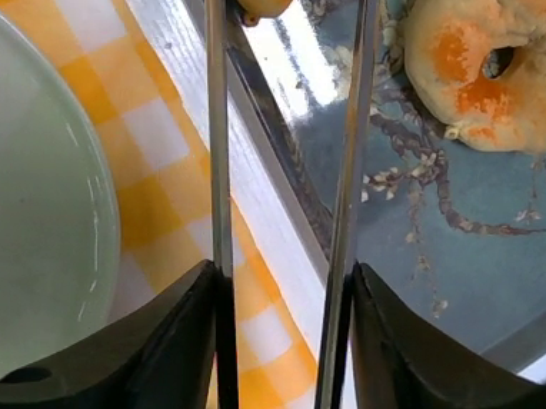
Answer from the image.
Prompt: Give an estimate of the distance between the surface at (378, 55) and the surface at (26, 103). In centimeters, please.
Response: 14cm

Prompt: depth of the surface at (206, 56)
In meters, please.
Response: 0.22m

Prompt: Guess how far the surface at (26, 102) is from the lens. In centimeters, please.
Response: 20cm

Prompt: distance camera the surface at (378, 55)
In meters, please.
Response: 0.24m

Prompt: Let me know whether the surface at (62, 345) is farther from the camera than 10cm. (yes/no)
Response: yes

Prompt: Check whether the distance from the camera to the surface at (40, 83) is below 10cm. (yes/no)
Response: no

